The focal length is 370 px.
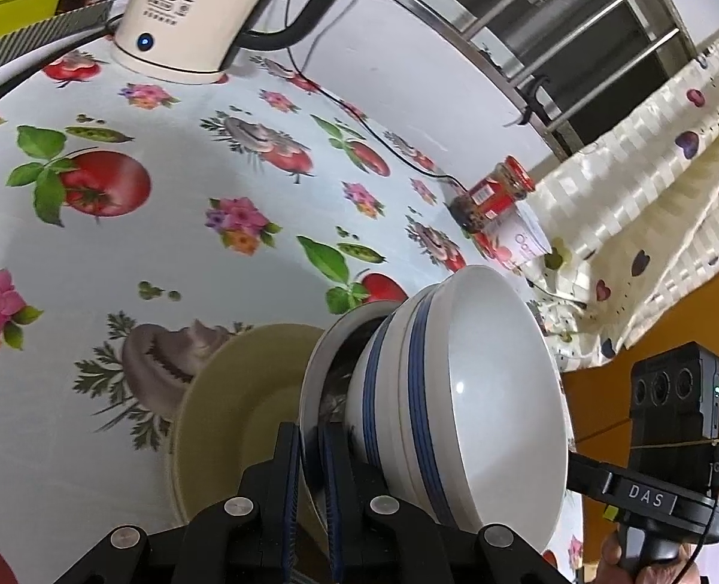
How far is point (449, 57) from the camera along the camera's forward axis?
23.02 inches

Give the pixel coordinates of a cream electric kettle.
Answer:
(198,3)

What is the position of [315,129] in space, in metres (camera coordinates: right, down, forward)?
(-0.048, -0.204, 0.428)

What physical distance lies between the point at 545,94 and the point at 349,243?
717 mm

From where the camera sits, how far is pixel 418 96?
0.649m

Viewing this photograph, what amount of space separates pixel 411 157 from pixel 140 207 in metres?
0.485

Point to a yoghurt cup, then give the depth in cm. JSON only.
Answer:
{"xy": [519, 243], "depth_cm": 57.5}

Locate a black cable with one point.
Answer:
(398, 150)

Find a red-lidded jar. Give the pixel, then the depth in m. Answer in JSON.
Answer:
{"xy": [491, 195], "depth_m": 0.518}

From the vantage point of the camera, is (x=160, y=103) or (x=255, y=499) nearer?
(x=255, y=499)

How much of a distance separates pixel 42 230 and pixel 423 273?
0.343 m

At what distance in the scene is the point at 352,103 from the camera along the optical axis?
65.7 cm

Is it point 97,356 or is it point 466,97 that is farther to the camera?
point 466,97

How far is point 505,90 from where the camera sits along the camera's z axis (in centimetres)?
63.5

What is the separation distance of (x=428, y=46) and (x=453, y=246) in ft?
1.316

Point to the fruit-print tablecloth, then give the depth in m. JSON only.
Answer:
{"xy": [72, 297], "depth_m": 0.148}

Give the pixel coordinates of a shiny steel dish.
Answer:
(315, 370)

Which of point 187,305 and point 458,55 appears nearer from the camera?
point 187,305

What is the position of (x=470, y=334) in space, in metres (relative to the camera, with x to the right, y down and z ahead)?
(0.051, 0.018, 0.161)

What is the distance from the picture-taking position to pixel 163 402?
15.6 cm

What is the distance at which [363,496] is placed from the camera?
79 millimetres

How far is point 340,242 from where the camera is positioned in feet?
1.055

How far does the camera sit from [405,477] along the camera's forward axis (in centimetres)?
8.9
